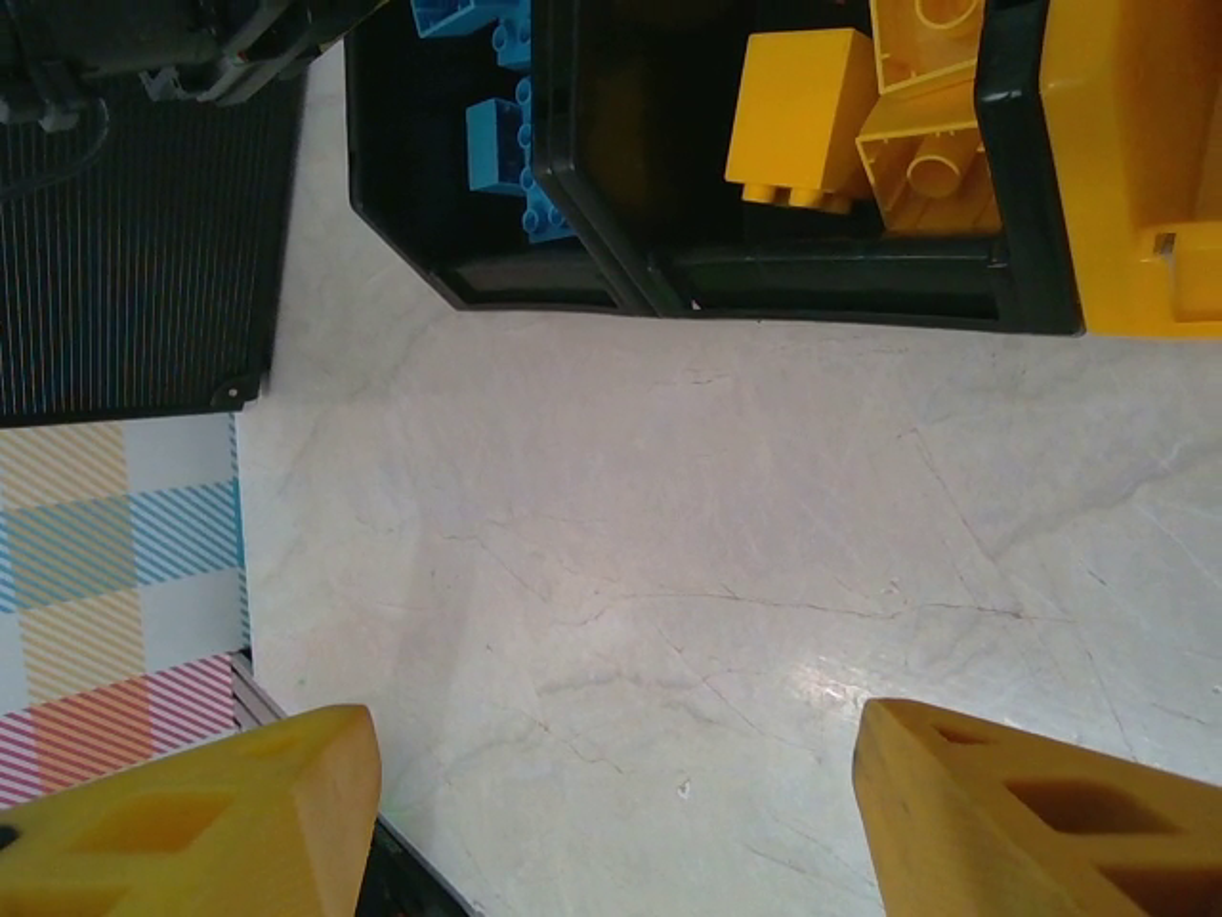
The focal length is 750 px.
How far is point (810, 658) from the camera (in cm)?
25.6
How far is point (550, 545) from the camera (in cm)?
35.2
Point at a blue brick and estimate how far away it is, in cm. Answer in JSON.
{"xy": [493, 123], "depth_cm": 29.0}
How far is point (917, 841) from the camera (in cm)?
7.6
